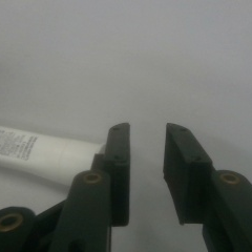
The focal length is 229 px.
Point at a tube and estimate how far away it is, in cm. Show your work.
Location: (20, 150)
Edge pixels: (19, 170), (26, 131)
Size in the image = sqrt((26 - 19)^2 + (170 - 131)^2) = 40 px
Real size: about 2.1 cm
Depth = focal length * real size / size in the image = 229 * 2.1 / 40 = 12.0 cm
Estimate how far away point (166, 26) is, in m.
0.182
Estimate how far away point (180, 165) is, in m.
0.078
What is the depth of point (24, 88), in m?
0.162
